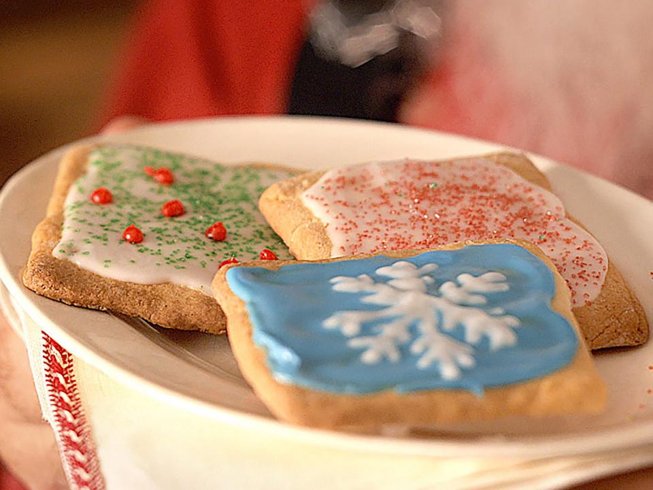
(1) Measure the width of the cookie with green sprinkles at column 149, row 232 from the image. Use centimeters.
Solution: 6.3 cm
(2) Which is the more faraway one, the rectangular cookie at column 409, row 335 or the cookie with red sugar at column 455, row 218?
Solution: the cookie with red sugar
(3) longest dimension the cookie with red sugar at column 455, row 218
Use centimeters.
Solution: 10.4 cm
